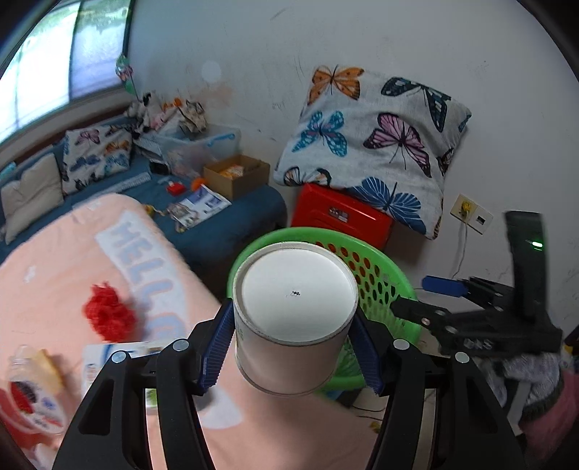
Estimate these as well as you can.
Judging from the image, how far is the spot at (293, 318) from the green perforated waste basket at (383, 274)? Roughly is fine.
12 inches

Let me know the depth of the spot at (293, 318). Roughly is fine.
3 inches

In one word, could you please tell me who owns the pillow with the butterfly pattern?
Unknown

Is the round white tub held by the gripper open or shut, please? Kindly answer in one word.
Shut

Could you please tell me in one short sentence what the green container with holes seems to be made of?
It seems to be made of plastic.

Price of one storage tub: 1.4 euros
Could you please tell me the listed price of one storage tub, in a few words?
1.4 euros

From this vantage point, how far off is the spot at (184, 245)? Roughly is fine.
29 inches

